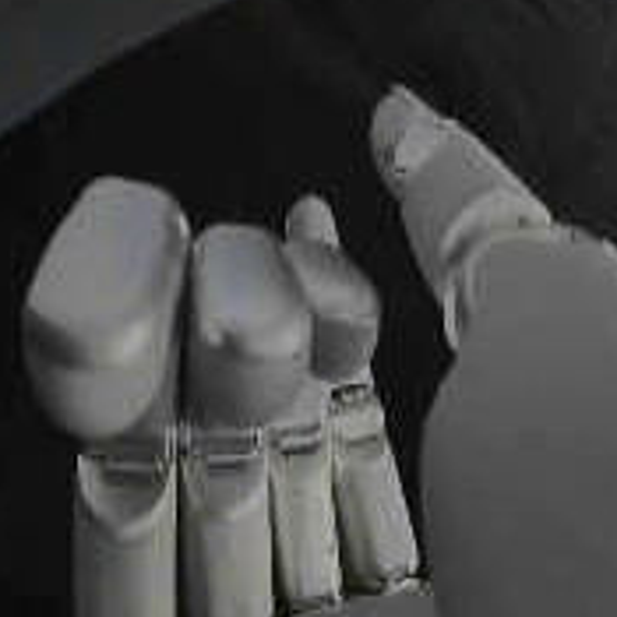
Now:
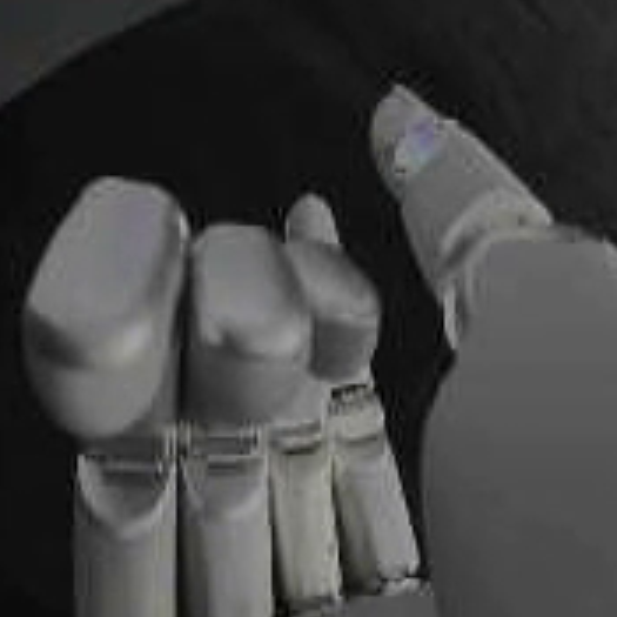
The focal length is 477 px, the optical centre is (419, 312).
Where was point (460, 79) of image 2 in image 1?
[468, 82]
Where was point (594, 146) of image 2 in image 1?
[601, 147]
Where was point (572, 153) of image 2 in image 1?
[580, 154]
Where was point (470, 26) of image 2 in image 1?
[478, 29]
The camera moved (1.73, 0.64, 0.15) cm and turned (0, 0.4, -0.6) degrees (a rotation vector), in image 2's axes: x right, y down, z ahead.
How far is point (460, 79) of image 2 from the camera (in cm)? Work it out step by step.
Match in image 1: (468, 82)
Lens distortion: too large to triangulate
Estimated depth ~ 107.8 cm
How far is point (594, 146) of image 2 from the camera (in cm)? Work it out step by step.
Match in image 1: (601, 147)
Lens distortion: too large to triangulate
Estimated depth ~ 136.6 cm
